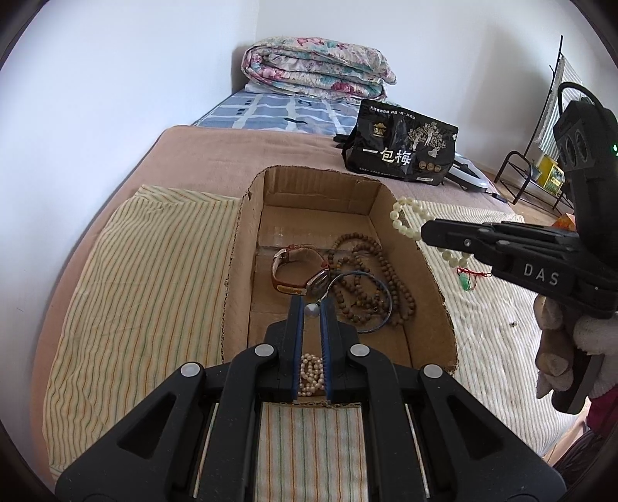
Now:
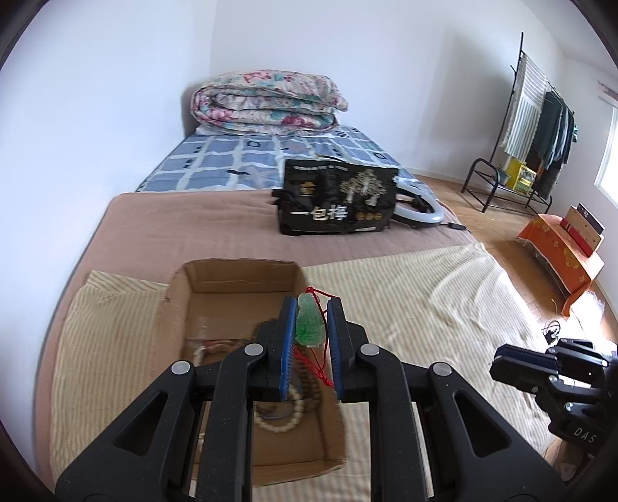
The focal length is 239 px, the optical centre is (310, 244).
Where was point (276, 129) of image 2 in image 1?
[325, 93]
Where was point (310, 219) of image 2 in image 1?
[379, 159]
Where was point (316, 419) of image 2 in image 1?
[404, 336]
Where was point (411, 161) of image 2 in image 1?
hidden
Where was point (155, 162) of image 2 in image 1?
[205, 109]
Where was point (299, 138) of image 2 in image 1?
[347, 104]
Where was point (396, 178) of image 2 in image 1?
[455, 137]
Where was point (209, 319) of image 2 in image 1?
[285, 229]
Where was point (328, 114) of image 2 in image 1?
[377, 85]
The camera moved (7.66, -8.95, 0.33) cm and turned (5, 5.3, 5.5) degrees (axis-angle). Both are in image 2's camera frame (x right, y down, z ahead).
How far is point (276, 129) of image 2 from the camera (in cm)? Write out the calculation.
Match in image 1: (325, 93)
Lens distortion: too large to triangulate
Depth ≈ 104.3 cm
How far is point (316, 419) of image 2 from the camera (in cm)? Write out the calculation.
Match in image 1: (404, 336)
Lens distortion: too large to triangulate
Depth ≈ 21.1 cm
